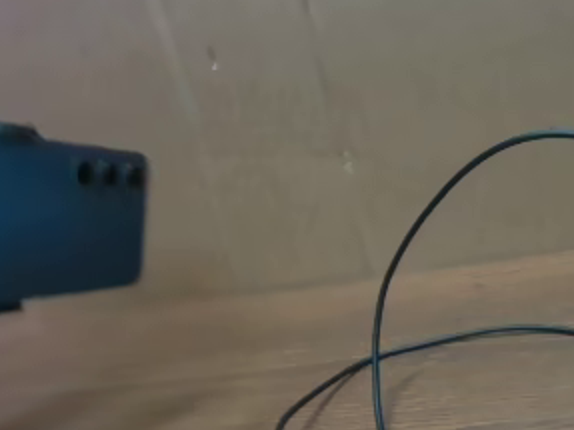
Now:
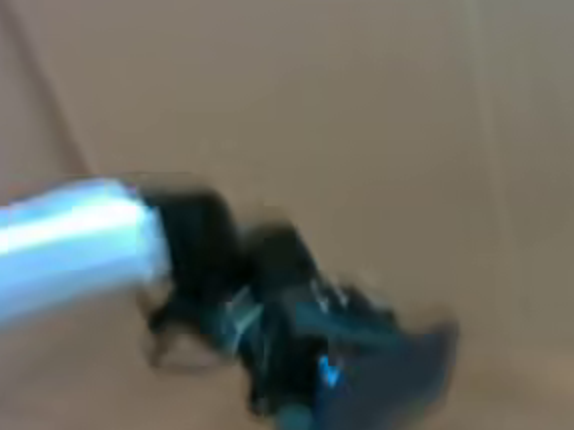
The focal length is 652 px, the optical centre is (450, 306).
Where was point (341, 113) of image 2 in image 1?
out of view
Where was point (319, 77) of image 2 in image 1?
out of view
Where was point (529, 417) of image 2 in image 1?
[238, 352]
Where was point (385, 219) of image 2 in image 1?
hidden
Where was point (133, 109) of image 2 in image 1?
out of view
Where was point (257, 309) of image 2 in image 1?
out of view
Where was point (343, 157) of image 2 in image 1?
out of view
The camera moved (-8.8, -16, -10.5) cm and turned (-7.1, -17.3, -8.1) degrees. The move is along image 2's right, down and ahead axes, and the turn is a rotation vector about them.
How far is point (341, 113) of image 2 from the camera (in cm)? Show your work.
Same point in image 1: out of view, so can't triangulate
Depth: about 75.8 cm
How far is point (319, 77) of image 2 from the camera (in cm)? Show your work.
Same point in image 1: out of view, so can't triangulate
Depth: about 74.3 cm
